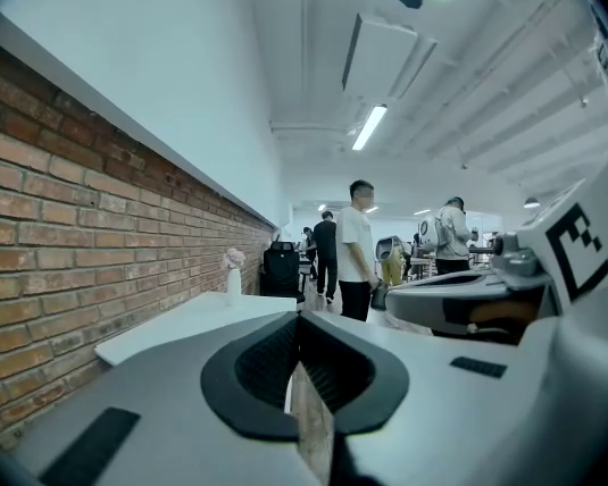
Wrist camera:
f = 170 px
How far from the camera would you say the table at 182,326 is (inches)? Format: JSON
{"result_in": 22}
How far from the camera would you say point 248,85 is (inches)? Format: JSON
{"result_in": 42}
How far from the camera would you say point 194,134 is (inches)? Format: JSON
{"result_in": 23}
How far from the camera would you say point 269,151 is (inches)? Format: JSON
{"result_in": 85}
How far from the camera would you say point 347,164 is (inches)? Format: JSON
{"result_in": 134}
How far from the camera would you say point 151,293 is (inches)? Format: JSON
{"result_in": 22}
